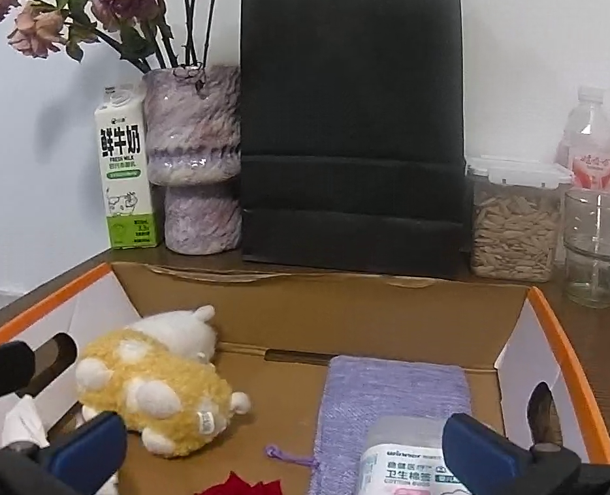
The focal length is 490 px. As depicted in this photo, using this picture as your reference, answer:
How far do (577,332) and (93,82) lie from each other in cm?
76.5

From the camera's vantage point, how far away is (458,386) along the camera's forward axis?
30.6 cm

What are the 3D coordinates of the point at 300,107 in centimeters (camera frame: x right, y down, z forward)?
(-0.4, -15.6, 52.5)

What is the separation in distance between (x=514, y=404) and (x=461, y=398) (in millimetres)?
38

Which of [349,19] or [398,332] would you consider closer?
[398,332]

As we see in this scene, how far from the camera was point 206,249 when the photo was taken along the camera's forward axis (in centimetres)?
61.6

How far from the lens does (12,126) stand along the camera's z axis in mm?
798

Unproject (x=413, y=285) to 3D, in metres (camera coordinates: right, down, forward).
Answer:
(0.074, 0.026, 0.327)

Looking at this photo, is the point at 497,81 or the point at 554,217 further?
the point at 497,81

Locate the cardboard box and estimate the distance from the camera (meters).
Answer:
(552,339), 0.246 meters

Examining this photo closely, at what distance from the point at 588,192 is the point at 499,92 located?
16.8cm

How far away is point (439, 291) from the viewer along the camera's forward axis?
323 mm

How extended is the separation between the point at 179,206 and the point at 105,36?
24.7cm

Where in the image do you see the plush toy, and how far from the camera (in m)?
[155,385], 0.239 m

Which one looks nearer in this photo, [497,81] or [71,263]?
[497,81]

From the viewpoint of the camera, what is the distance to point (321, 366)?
0.349m

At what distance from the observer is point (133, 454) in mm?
254

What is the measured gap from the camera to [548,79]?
1.718 feet

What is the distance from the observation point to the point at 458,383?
1.016ft
